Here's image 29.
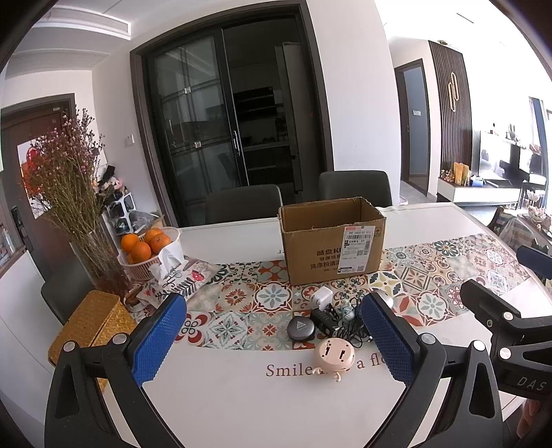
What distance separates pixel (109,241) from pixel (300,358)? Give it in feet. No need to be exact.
about 7 ft
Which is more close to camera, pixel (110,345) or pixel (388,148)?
pixel (110,345)
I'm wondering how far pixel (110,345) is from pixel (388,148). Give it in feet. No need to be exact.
about 6 ft
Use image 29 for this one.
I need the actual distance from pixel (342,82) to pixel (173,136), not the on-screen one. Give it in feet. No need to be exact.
about 5 ft
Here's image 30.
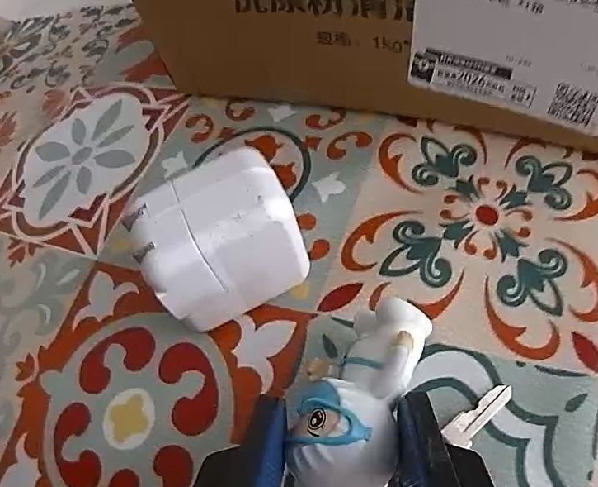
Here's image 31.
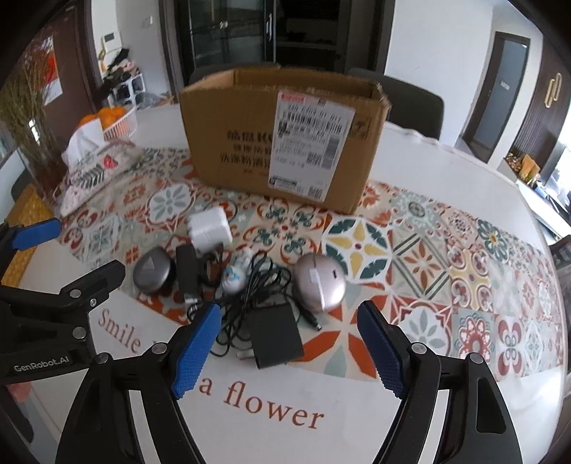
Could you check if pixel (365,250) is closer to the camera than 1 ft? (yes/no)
yes
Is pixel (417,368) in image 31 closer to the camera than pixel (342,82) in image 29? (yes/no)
yes
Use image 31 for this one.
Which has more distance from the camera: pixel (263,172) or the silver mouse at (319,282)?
pixel (263,172)
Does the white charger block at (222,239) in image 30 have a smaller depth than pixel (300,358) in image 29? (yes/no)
yes
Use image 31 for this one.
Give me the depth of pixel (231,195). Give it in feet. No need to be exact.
about 1 ft
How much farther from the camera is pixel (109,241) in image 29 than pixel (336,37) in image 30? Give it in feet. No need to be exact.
5 ft
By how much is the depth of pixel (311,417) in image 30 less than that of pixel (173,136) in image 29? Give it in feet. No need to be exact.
5 ft
